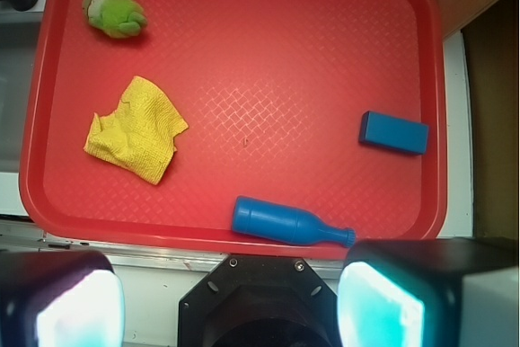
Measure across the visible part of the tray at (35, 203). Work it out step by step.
Actual size: about 42.7 cm
Edge pixels: (30, 88), (444, 116)
Apparent size = sqrt((444 - 30)^2 + (116 - 88)^2) = 415 px
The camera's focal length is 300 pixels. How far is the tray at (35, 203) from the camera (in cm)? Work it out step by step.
Depth = focal length * actual size / apparent size = 300 * 42.7 / 415 = 30.9 cm
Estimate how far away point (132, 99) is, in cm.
30.0
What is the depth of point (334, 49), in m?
0.314
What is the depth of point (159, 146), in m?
0.296
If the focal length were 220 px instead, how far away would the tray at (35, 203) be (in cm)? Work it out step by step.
Depth = focal length * actual size / apparent size = 220 * 42.7 / 415 = 22.6 cm
